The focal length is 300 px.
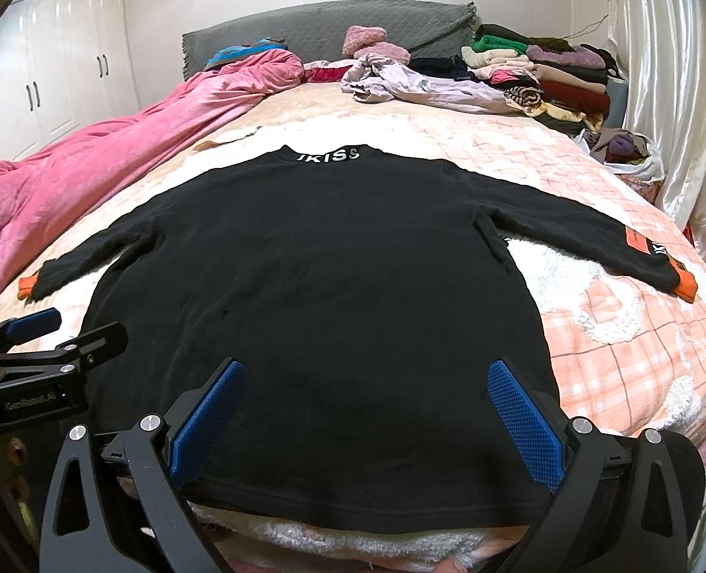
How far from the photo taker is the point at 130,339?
20.2 cm

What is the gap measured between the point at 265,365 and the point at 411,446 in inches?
4.10

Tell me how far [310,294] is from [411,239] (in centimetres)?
11.2

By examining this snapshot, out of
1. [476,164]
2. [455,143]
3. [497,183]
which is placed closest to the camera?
[497,183]

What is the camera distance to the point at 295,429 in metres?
0.158

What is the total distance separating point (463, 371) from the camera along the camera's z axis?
0.176 m

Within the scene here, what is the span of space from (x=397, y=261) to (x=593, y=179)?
477mm

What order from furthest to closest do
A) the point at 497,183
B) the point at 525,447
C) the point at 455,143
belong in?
the point at 455,143 > the point at 497,183 > the point at 525,447

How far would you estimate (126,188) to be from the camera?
56.4 centimetres

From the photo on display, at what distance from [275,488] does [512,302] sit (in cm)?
20.7

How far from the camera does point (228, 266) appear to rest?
0.844 ft

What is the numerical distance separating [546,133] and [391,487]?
86.8 centimetres

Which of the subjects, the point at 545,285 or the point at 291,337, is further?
the point at 545,285

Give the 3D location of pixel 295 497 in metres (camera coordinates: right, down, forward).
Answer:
(-0.033, 0.115, 0.131)

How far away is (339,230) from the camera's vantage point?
292 millimetres

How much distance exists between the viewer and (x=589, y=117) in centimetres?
115.6

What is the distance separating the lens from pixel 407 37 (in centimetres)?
147.0

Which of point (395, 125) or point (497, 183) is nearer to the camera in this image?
point (497, 183)

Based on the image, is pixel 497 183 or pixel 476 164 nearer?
pixel 497 183

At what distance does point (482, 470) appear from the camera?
13.4 cm

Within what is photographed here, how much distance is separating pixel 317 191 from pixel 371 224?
96mm

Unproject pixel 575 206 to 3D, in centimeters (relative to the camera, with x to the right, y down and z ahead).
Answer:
(29.8, -10.7, 30.9)

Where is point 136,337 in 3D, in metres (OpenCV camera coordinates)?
(-0.185, 0.044, 0.203)
